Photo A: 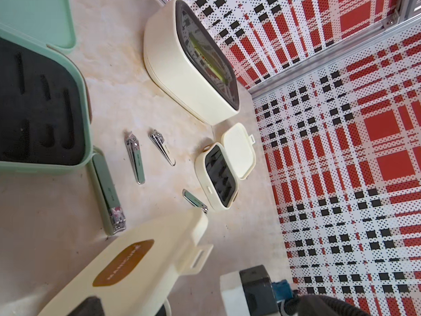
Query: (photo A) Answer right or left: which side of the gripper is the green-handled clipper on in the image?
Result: left
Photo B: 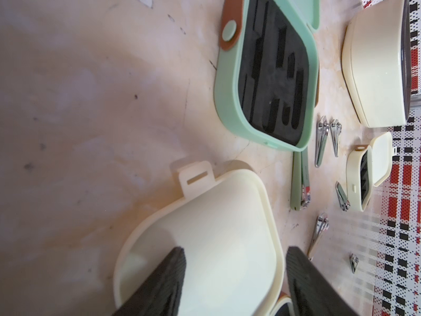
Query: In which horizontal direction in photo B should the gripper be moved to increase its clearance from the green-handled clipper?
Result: left
